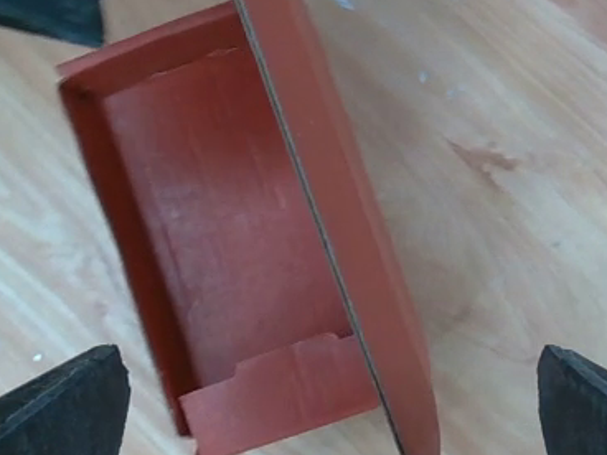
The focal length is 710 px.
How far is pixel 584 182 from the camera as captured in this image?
9.44 inches

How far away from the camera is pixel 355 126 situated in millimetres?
248

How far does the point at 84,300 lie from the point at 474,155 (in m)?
0.145

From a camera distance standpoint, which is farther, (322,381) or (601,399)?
(322,381)

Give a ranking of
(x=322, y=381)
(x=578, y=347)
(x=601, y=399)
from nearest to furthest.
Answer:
(x=601, y=399) → (x=322, y=381) → (x=578, y=347)

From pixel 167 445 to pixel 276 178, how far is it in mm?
102

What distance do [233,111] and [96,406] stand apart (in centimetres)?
13.9

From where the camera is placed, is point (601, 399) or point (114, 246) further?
point (114, 246)

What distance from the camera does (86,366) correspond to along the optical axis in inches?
5.17

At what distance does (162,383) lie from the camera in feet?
0.761

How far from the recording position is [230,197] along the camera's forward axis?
24.8 cm

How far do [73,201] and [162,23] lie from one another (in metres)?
0.070

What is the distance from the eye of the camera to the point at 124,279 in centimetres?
25.2

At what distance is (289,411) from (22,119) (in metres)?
0.141

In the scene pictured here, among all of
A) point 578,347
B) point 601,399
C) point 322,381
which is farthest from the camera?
point 578,347

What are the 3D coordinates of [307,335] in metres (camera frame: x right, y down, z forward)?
(0.002, 0.038, 0.244)

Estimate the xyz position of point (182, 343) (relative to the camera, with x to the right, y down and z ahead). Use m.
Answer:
(-0.042, 0.041, 0.245)

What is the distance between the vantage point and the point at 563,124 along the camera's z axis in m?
0.242

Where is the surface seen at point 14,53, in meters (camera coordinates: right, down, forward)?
(-0.102, -0.061, 0.260)

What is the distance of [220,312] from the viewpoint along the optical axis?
0.247 meters

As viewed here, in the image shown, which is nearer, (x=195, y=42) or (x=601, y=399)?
(x=601, y=399)

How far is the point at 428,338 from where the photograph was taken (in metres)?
0.242

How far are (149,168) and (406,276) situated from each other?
3.82 inches
